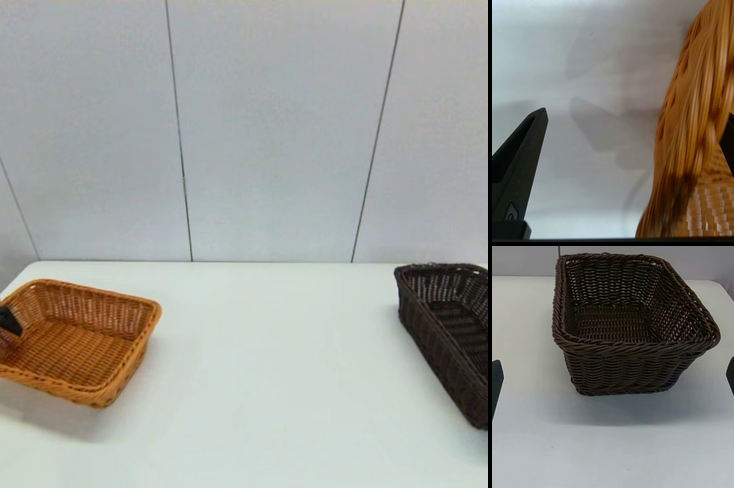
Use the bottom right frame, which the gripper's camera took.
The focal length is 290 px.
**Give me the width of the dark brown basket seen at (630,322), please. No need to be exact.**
approximately 0.20 m

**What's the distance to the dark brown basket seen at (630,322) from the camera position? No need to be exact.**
approximately 0.54 m

